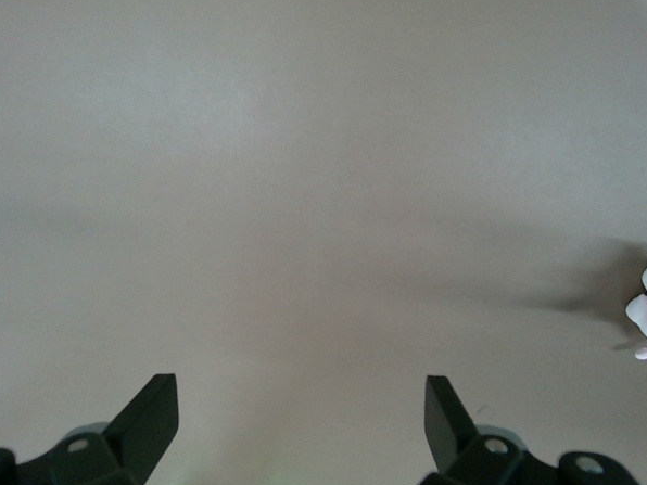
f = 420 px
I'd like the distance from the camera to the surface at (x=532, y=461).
0.106 meters.
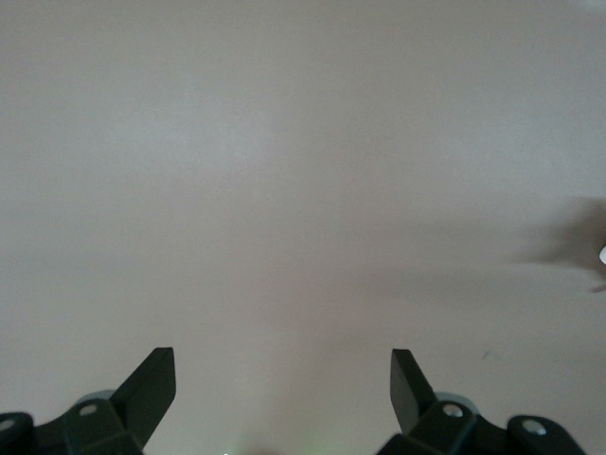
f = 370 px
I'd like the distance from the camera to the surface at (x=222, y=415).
0.692 meters.
